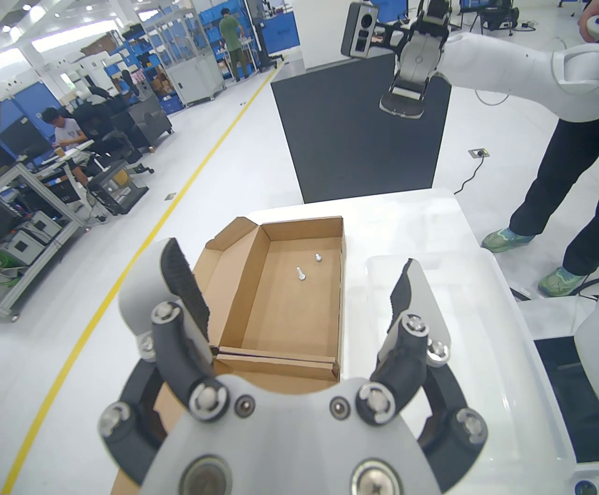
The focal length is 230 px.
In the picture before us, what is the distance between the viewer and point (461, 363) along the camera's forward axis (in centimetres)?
33.9

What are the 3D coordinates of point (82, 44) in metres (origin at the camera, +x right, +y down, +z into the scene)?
(-5.170, -5.063, 4.804)

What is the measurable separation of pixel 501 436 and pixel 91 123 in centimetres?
422.3

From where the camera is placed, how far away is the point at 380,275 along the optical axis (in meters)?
0.47

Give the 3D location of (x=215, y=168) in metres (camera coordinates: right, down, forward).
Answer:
(-0.915, -0.984, 2.649)

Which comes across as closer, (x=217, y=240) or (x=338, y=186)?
(x=217, y=240)

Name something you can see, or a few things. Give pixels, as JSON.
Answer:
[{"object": "clear plastic tray", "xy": [468, 327]}]

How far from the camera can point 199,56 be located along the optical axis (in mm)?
4520

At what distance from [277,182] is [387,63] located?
4.540 feet

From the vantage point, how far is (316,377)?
1.227ft

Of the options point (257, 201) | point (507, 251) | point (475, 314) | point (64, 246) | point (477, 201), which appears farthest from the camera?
point (64, 246)

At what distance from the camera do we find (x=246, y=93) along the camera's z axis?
15.069 ft

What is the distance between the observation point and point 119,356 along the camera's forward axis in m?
1.32

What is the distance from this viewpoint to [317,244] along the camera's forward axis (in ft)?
1.86

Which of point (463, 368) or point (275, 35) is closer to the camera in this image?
point (463, 368)

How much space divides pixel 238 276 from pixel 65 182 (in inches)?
119.53

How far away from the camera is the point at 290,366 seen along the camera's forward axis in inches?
13.96

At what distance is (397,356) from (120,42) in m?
8.12
